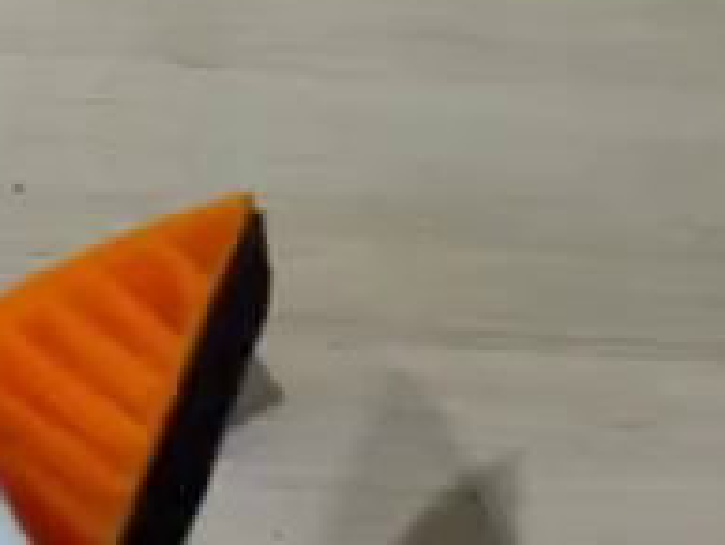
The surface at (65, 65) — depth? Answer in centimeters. roughly 47.4 cm
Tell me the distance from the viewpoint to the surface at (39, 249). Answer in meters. roughly 0.454 m
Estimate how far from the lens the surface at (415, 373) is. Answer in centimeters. roughly 43.2 cm
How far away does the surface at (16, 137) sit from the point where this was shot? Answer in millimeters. roughly 467 mm
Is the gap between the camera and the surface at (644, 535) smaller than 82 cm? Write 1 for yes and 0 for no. 1
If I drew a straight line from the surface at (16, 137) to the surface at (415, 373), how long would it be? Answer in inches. roughly 6.1 in
